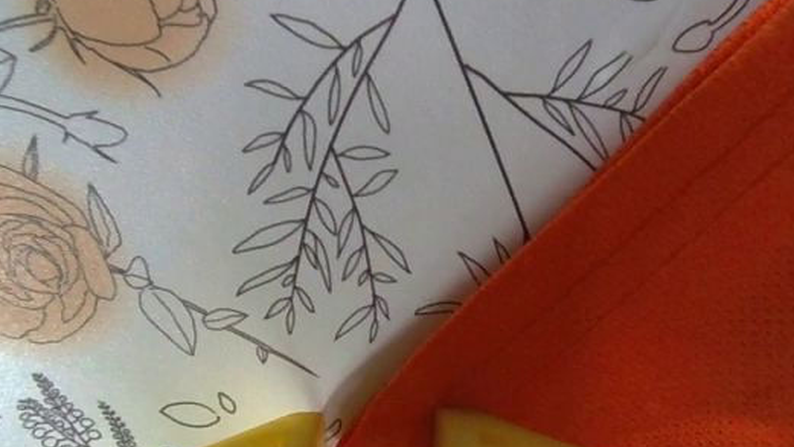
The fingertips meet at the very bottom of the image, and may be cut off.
For alignment with the cloth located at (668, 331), what lateral step should the arm take?
A: left 40 millimetres
B: right 40 millimetres
B
What is the depth value of the cloth?
A: 41 millimetres
B: 174 millimetres
C: 84 millimetres
C
I want to point straight at the cloth. In my camera view, up or down?
A: down
B: up
B
